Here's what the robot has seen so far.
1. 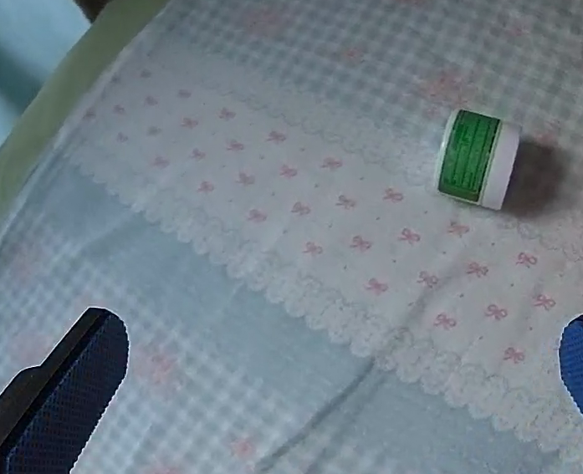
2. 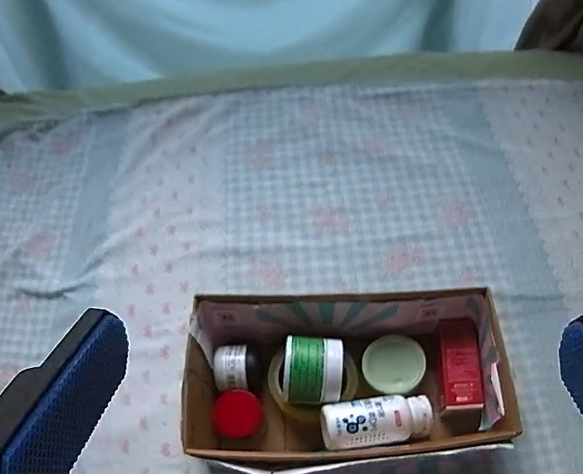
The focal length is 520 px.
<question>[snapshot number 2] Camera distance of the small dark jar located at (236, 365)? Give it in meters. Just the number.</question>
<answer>0.524</answer>
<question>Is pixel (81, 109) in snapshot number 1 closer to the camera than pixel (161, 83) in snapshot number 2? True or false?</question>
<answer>true</answer>
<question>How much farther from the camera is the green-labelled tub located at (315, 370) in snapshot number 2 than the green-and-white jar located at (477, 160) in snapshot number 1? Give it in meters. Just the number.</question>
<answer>0.146</answer>
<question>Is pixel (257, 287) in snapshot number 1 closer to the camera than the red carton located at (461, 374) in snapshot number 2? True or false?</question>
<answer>true</answer>
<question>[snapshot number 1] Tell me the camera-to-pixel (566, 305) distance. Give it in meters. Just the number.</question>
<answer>0.342</answer>
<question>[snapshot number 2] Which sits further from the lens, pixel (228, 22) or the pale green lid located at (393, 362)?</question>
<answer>pixel (228, 22)</answer>
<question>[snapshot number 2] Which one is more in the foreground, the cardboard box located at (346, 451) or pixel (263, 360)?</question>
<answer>cardboard box located at (346, 451)</answer>
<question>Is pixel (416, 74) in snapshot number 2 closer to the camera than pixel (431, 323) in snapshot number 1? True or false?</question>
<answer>false</answer>
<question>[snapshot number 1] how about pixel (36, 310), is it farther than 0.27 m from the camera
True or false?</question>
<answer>true</answer>
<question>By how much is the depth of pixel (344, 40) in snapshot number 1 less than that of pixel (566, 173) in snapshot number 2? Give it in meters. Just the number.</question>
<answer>0.230</answer>
